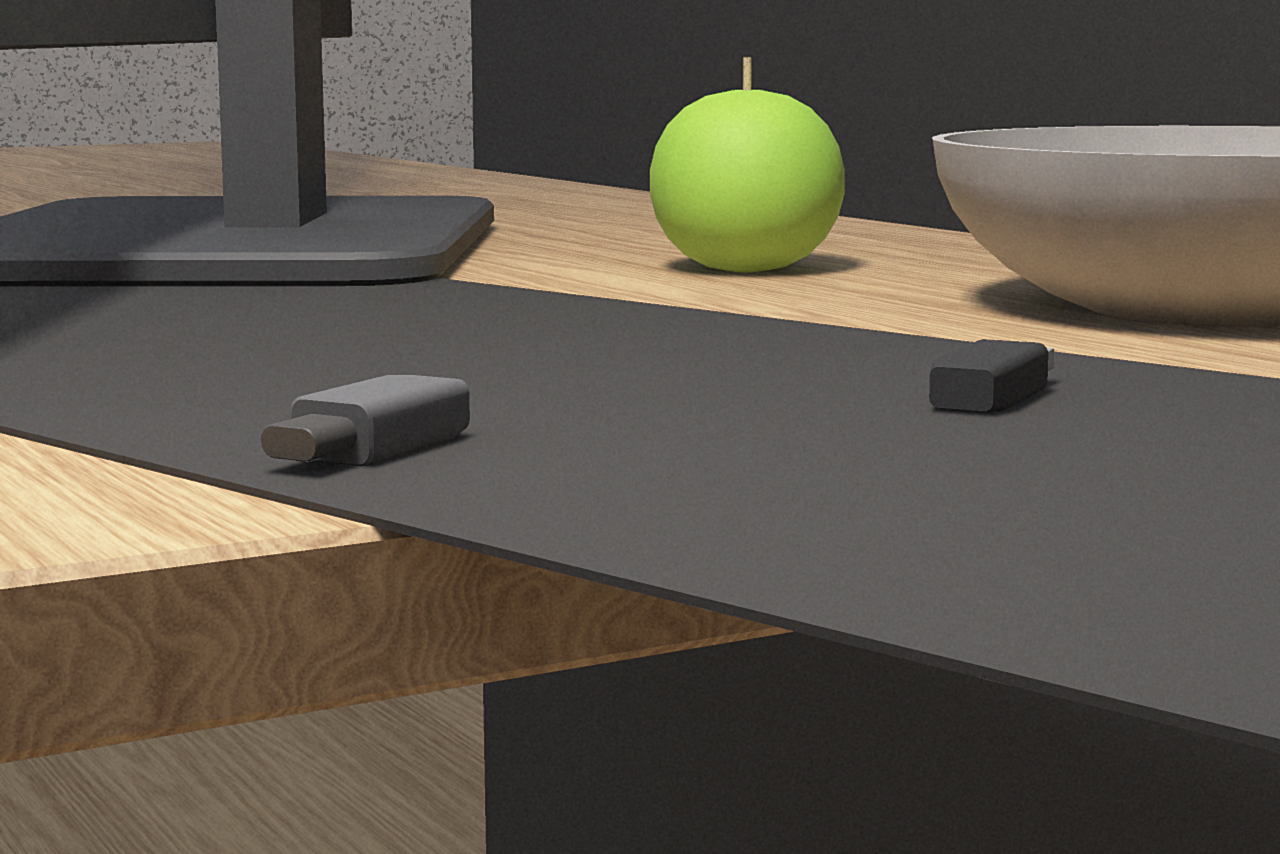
- Which sits in front relative to the camera, the surface at (1051, 349) or the plug at (370, 420)?
- The plug at (370, 420)
- Which sits in front relative to the camera, the surface at (1097, 297) or the surface at (267, 241)?
- The surface at (1097, 297)
- Which sits in front relative to the camera, the surface at (1017, 279) or the surface at (211, 435)?
- The surface at (211, 435)
- Which sits in front relative to the camera, the surface at (772, 165) or the surface at (395, 104)?
- The surface at (772, 165)
- how far between the surface at (1051, 349) and the plug at (370, 420)
- 15.9 centimeters
- What distance is there between the surface at (1017, 279) and the surface at (267, 241)?
- 23.1 centimeters
- Distance, the surface at (772, 165) to the surface at (395, 104)?
- 219.5 centimeters
